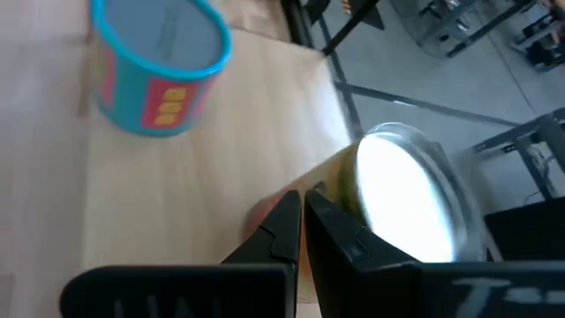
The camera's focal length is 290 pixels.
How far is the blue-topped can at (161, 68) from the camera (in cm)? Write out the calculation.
True span ≈ 5.7 cm
Edges: (98, 68), (223, 68)
Span in pixels = 223 − 98 = 125 px
Depth = focal length × true span / span in pixels = 290 × 5.7 / 125 = 13.2 cm
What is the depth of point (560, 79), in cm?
391.0
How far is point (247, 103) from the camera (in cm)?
21.3
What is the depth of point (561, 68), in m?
4.05
